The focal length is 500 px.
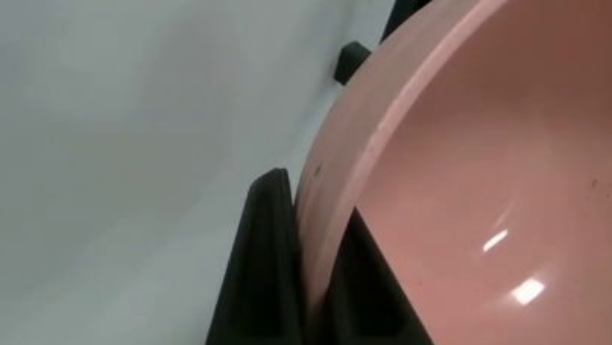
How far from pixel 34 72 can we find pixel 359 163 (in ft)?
0.313

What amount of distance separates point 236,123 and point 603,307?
0.150 meters

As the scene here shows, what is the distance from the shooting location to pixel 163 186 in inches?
8.09

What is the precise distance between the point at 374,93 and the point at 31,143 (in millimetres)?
104

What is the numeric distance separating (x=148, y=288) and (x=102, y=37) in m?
0.149

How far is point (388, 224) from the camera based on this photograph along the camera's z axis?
0.151m

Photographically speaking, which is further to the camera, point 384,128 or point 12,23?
point 12,23

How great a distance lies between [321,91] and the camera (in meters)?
0.258

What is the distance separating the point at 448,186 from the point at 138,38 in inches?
4.09

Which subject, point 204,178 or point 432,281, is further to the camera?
point 204,178

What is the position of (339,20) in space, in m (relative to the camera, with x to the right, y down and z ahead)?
(0.014, -0.067, 0.230)

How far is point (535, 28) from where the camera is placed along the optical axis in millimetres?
136

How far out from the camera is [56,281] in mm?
191

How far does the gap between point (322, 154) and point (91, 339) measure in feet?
0.642

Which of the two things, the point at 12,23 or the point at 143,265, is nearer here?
the point at 12,23

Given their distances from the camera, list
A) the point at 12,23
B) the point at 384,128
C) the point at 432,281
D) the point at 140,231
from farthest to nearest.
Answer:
the point at 140,231 > the point at 432,281 > the point at 12,23 > the point at 384,128

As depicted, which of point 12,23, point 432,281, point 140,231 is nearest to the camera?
point 12,23

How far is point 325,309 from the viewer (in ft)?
0.284

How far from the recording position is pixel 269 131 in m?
0.243

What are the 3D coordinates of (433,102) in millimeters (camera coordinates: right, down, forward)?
(34, -19, 142)

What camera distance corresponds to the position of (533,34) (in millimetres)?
138

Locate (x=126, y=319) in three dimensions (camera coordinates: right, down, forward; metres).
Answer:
(-0.096, 0.079, 0.255)

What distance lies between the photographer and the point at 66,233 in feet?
0.581
